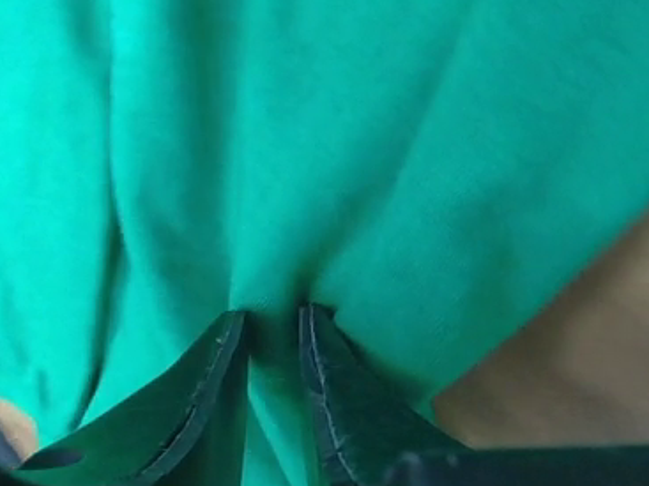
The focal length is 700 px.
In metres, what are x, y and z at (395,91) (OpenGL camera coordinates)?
(0.011, 0.024, -0.108)

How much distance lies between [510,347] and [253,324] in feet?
0.172

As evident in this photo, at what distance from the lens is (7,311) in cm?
20.6

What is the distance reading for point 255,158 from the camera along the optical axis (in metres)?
0.129

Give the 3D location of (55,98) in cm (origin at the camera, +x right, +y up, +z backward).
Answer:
(-6.2, 3.3, -15.7)

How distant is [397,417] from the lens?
0.088m

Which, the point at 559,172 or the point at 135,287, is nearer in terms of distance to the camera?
the point at 559,172

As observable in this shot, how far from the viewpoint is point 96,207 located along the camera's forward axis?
0.166 meters

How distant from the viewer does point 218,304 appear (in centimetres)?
15.9

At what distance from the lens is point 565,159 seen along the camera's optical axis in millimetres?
99

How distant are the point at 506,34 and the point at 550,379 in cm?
6.1

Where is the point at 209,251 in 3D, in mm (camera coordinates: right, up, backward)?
(-25, -2, -152)

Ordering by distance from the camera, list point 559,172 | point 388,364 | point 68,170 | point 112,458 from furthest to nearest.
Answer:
point 68,170
point 388,364
point 559,172
point 112,458

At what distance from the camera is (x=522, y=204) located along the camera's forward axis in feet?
0.346

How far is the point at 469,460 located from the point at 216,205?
0.114 m

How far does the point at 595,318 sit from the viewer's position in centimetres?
11.3

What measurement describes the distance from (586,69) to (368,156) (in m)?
0.037

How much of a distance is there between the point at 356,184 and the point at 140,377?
9.6 cm

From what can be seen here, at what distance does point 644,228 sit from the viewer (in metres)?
0.101

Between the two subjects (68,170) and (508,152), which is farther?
(68,170)

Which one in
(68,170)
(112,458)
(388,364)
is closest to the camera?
(112,458)

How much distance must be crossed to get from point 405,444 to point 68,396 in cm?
15.6

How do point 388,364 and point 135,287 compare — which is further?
point 135,287
